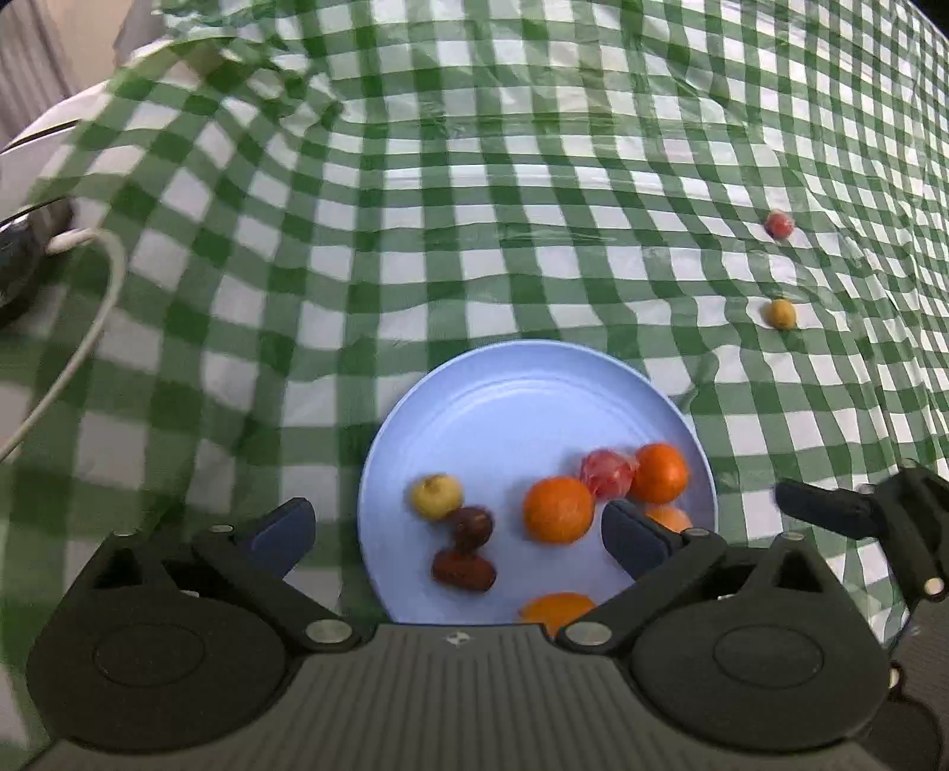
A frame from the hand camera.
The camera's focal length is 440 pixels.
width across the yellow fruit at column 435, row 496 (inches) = 1.0
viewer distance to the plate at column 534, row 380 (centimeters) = 26.9
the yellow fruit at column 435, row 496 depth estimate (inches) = 8.7
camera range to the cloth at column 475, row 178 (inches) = 14.9
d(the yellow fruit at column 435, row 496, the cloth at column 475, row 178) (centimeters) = 30.0
